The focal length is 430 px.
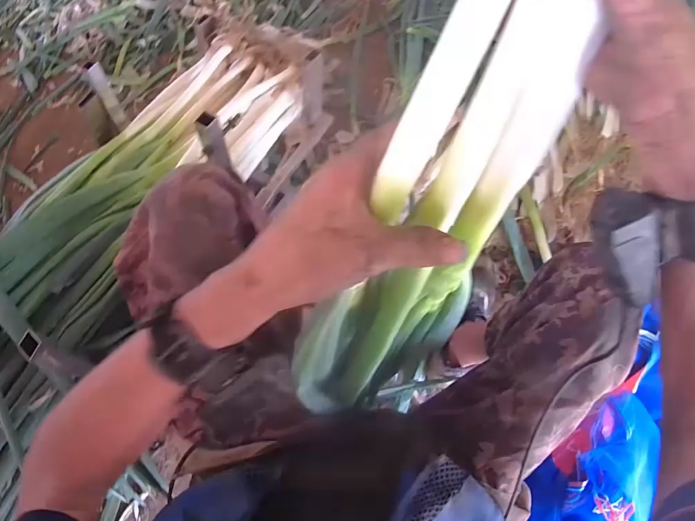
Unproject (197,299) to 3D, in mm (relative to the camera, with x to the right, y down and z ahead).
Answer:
(-86, 23, 233)

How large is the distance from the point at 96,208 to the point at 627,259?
62.9 cm

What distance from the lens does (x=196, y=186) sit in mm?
413

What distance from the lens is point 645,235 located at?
0.564 ft

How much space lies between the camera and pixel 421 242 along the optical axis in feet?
0.802

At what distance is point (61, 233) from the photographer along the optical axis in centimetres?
48.6

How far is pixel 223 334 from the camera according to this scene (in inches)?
9.41

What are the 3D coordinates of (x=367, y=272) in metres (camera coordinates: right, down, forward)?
(0.011, 0.007, 0.237)

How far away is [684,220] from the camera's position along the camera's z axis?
6.52 inches

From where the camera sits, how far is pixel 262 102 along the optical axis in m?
0.731

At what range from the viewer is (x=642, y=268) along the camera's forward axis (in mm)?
185

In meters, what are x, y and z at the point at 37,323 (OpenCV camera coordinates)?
(-0.405, 0.093, 0.444)

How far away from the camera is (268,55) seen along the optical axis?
0.759 metres
